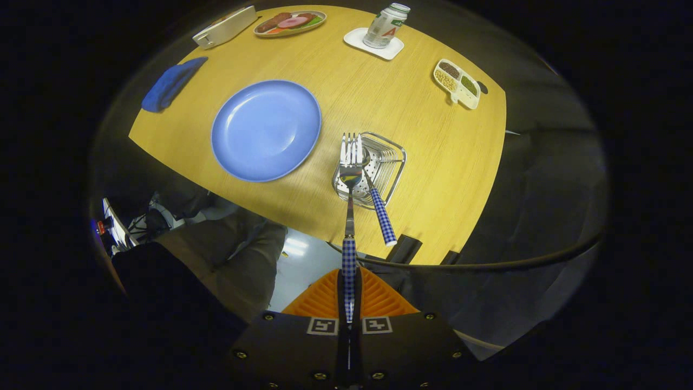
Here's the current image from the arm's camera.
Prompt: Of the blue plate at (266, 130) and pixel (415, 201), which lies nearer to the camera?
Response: The blue plate at (266, 130).

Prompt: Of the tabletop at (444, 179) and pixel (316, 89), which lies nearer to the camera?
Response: Pixel (316, 89).

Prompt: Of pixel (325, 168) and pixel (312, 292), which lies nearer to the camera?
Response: Pixel (312, 292).

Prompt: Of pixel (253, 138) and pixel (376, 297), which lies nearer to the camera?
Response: Pixel (376, 297).

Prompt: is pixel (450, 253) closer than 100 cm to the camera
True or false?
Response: True.

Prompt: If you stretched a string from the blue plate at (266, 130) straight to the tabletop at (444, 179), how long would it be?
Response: 38.4 cm.

